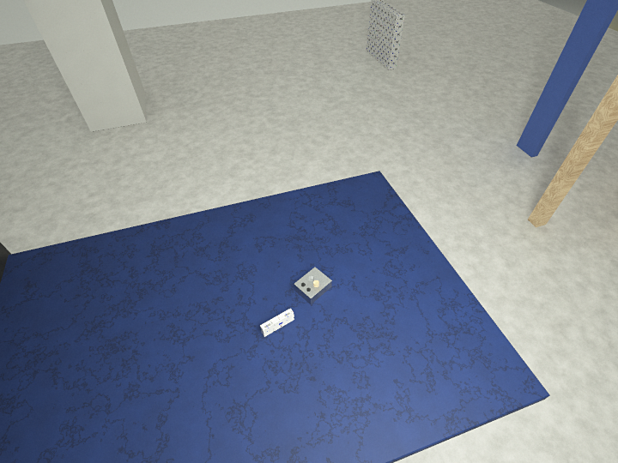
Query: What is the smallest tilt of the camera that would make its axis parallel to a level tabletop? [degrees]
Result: 47
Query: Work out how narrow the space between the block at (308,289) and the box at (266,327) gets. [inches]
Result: 2.2
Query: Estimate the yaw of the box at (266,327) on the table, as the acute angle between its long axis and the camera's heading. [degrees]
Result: 57
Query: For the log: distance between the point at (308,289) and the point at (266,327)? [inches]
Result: 5.9
